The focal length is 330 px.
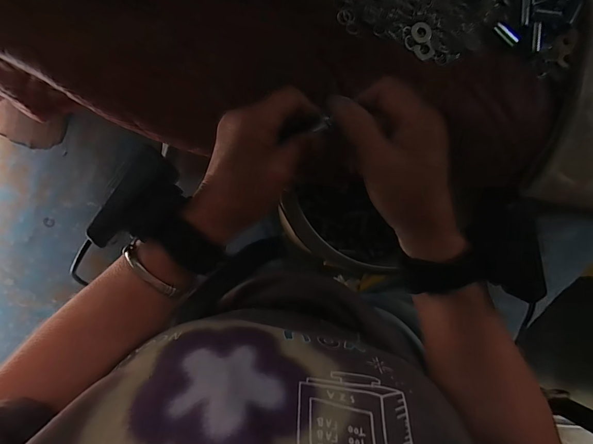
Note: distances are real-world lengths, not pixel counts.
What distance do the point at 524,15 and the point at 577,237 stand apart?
25.0 centimetres

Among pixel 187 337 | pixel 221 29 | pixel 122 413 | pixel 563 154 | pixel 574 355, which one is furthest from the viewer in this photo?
pixel 574 355

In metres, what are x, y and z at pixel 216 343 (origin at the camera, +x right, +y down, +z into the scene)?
(-0.051, 0.077, 0.210)

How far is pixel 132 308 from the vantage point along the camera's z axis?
229mm

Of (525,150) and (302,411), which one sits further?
(525,150)

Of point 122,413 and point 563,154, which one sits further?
point 563,154

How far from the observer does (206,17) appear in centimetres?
31.5

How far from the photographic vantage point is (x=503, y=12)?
356 millimetres

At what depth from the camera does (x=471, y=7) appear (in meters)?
0.352

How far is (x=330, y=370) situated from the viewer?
207mm

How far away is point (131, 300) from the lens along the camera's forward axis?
0.753 feet

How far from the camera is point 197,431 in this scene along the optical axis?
0.166 metres

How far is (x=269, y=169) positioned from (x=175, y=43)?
181mm

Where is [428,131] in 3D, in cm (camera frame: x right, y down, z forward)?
(8.9, -6.1, 22.2)

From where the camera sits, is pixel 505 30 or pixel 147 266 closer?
pixel 147 266

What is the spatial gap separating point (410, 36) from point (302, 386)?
34.4 cm

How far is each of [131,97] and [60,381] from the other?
0.243m

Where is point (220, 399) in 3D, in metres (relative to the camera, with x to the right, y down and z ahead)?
(-0.040, 0.095, 0.176)

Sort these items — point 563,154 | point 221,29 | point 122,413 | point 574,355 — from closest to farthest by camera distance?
point 122,413, point 221,29, point 563,154, point 574,355

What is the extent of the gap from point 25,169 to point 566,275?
1004 mm

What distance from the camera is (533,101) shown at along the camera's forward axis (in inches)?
14.07

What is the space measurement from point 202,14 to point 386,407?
359 mm

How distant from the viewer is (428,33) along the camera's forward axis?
0.342m
